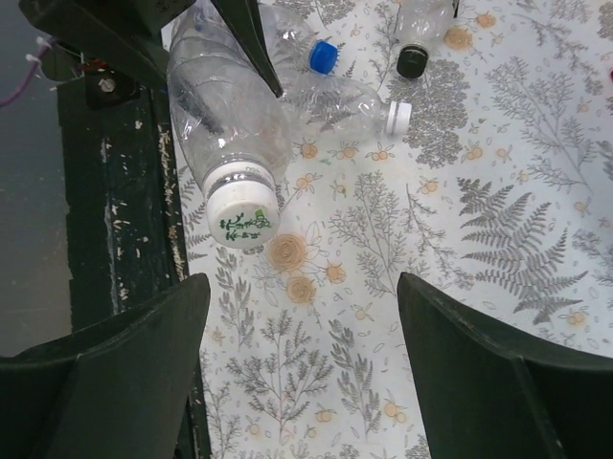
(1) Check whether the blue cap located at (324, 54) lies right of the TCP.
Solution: yes
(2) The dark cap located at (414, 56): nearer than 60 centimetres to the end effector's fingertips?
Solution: yes
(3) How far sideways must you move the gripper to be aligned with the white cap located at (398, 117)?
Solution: 8.9 centimetres right
